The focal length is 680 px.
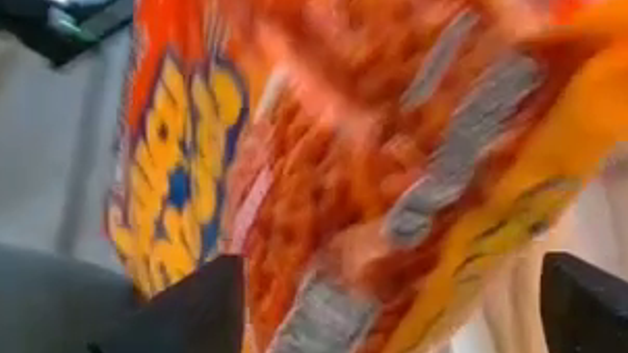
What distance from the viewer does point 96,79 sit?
272.1cm

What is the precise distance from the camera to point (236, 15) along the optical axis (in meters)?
0.149

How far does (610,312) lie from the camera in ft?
0.265

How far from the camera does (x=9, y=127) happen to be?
3.057m

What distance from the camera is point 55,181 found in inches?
102.72

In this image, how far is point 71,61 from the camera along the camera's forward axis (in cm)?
93.3

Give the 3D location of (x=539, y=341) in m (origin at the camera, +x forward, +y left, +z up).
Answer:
(0.400, -0.135, -0.099)

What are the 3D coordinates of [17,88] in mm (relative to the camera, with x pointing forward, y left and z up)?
(3152, 1379, 413)

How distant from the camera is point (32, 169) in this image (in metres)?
2.764

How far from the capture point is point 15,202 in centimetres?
274.3

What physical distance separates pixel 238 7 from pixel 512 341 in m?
0.326

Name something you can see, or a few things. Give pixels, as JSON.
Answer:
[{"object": "packet", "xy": [337, 148]}]
